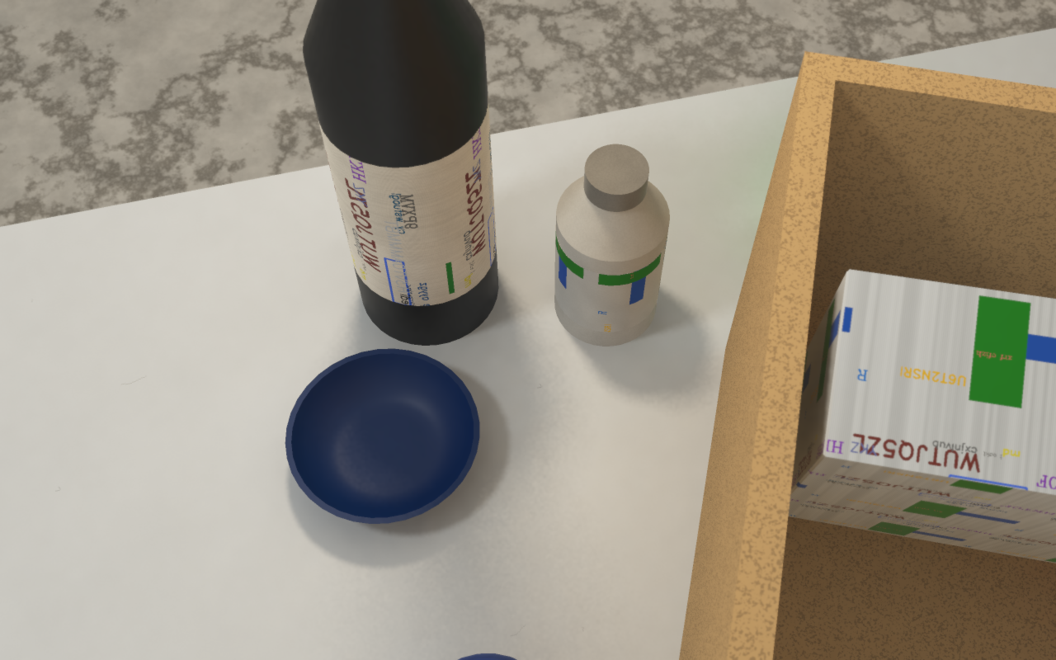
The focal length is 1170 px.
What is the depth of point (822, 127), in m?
0.418
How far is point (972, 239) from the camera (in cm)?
48.8
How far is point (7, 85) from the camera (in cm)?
193.0
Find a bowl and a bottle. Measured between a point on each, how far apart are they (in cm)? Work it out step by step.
Bowl: pixel (382, 436), depth ≈ 59.6 cm
Bottle: pixel (610, 248), depth ≈ 55.5 cm
Offset in the image plane ≈ 14.6 cm
Depth offset = 59.6 - 55.5 = 4.1 cm
Straight-line distance = √(offset in the image plane² + depth offset²) = √(14.6² + 4.1²) = 15.2 cm
